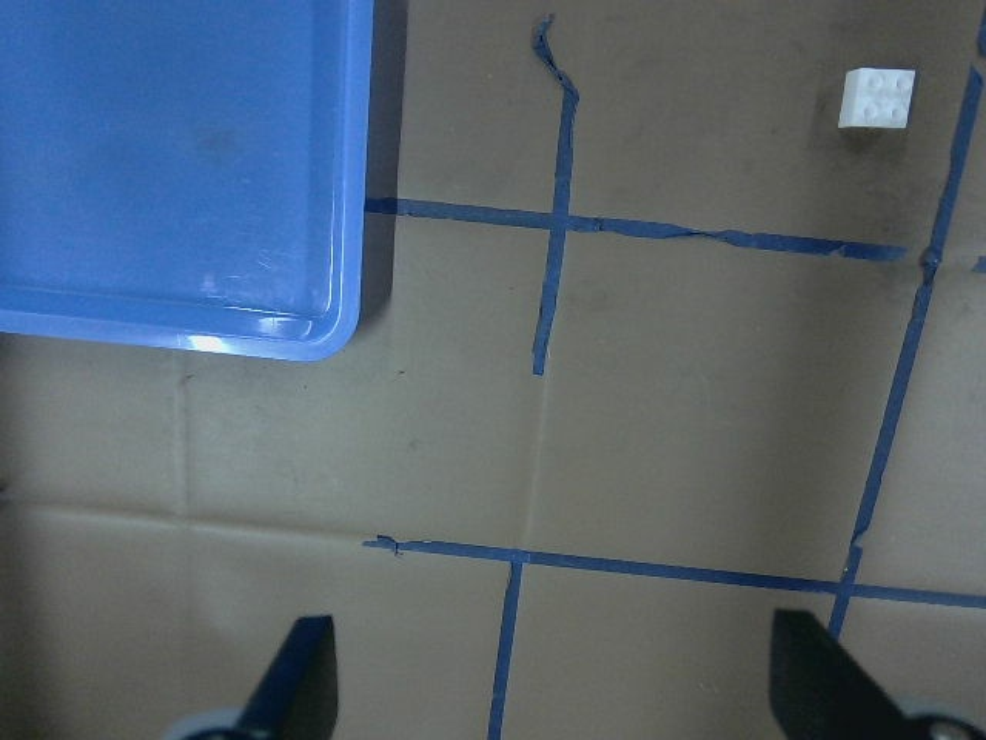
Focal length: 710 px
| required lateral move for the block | Right. |
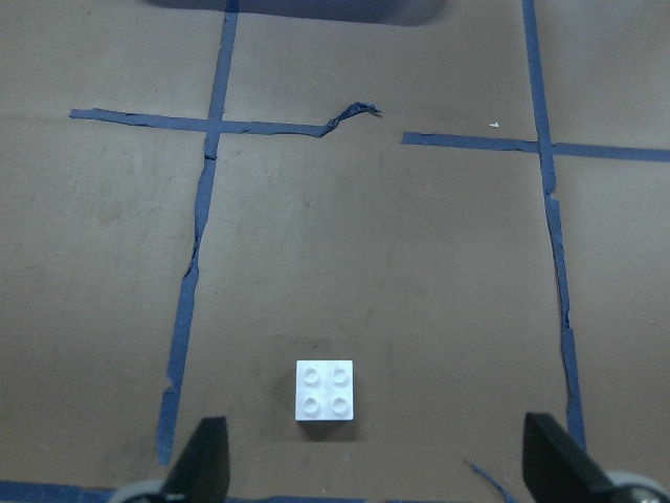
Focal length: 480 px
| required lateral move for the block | Left. |
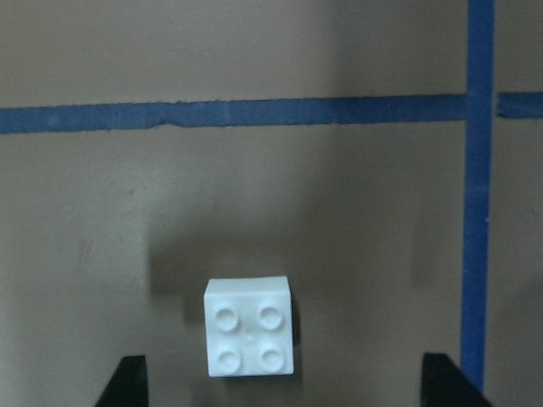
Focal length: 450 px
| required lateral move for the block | Left. |
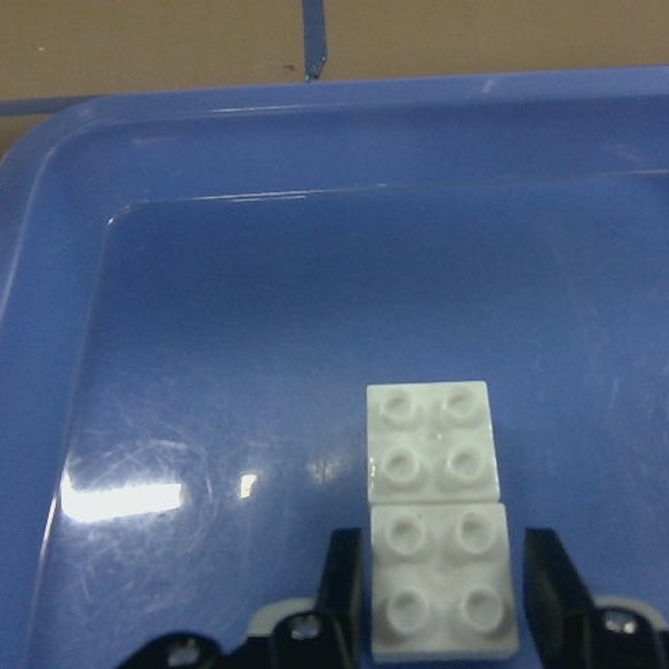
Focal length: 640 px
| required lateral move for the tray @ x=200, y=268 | Left. |
